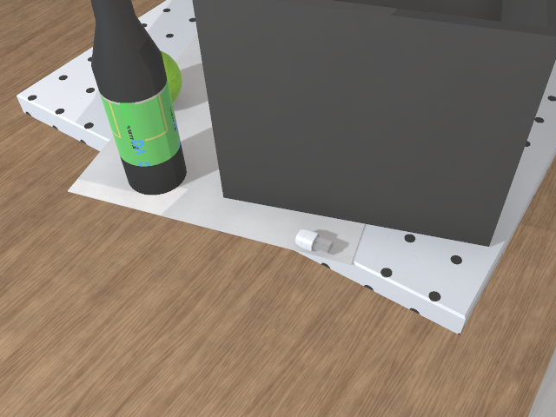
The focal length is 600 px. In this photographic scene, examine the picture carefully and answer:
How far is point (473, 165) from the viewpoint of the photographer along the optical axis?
1.574ft

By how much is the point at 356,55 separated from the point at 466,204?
0.171 meters

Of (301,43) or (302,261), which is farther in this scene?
(302,261)

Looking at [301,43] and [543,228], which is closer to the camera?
[301,43]

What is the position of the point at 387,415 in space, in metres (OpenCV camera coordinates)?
(0.220, 0.415, 1.185)

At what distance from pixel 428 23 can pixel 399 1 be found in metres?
0.418

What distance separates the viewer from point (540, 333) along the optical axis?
1291mm

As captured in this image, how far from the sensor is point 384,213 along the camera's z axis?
1.806 feet

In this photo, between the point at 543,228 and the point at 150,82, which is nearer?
the point at 150,82

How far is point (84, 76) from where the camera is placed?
29.40 inches

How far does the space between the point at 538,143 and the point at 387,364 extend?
2.439 feet

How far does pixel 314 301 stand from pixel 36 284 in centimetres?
65.4

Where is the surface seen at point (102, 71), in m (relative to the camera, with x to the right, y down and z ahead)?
(-0.145, -0.113, 0.504)

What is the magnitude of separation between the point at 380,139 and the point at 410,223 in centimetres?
10.3

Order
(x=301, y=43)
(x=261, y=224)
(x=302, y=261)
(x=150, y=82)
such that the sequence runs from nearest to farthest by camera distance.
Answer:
1. (x=301, y=43)
2. (x=150, y=82)
3. (x=261, y=224)
4. (x=302, y=261)

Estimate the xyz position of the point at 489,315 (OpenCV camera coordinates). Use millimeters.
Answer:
(478, 243, 1327)

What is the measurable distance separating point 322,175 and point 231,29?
6.13 inches

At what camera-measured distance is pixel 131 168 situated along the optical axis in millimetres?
584

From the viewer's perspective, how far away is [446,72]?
1.394 ft

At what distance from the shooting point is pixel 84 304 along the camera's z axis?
1.397 meters

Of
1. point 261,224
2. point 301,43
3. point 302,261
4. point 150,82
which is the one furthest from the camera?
point 302,261

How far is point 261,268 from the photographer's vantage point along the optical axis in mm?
1444

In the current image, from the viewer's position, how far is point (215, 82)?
49.3 cm
